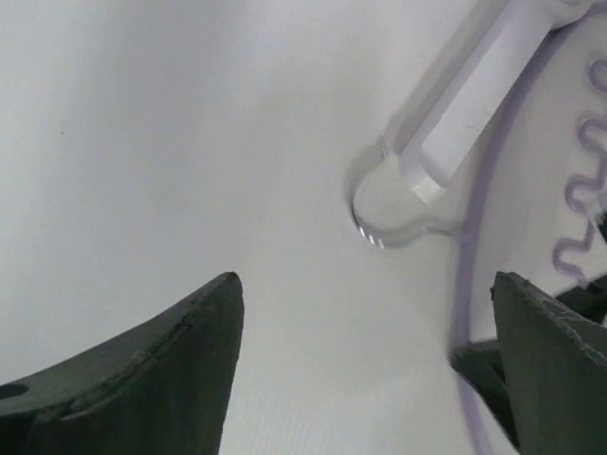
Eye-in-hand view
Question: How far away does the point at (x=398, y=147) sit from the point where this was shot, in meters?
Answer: That's 0.339 m.

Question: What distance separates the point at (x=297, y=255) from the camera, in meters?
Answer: Somewhere near 0.320 m.

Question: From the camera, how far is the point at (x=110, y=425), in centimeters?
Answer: It's 7.9 cm away.

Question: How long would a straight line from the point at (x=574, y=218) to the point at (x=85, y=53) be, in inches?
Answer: The distance is about 13.1 in.

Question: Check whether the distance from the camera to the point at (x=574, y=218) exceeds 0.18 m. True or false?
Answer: True.

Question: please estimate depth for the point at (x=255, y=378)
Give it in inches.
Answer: Close to 12.4 in.

